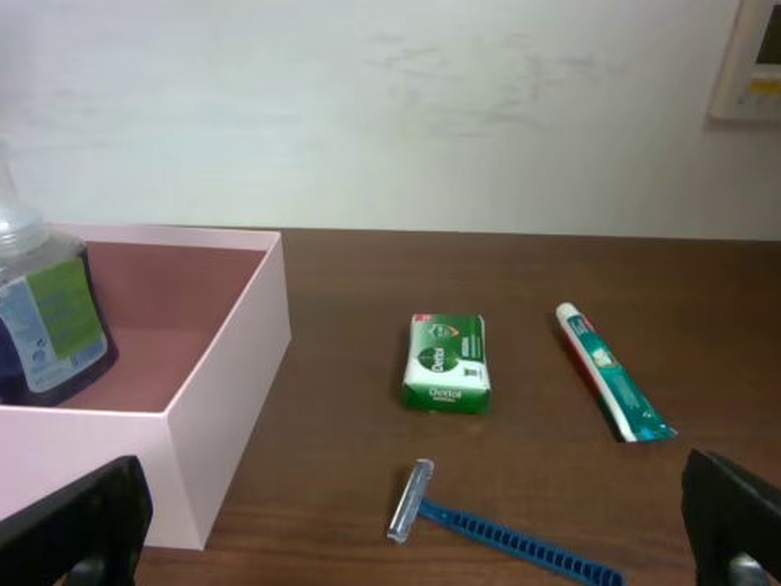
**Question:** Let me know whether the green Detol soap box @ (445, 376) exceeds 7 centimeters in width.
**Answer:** No

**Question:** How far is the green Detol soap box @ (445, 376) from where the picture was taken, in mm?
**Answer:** 346 millimeters

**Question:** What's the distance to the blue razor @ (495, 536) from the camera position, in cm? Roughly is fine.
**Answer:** 27 centimeters

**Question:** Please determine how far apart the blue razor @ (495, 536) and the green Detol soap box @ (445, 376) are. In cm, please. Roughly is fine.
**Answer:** 10 centimeters

